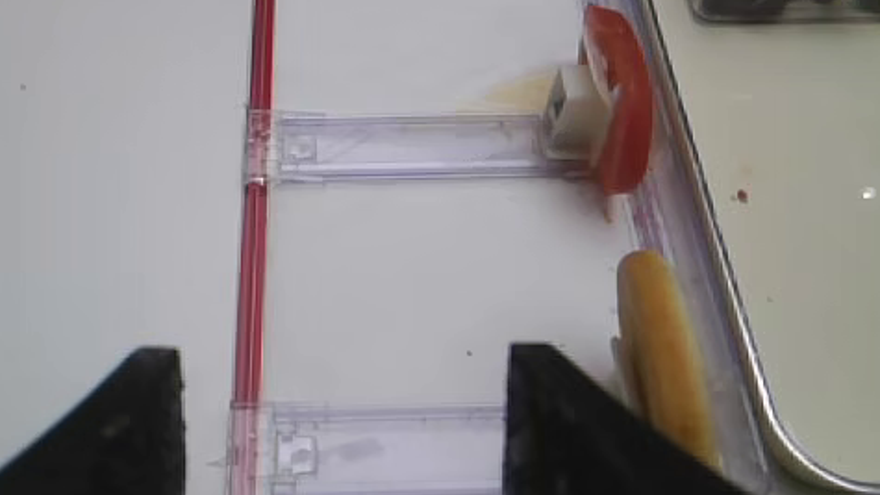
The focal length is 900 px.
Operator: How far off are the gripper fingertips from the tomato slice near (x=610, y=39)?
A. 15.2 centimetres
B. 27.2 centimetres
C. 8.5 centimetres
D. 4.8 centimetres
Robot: B
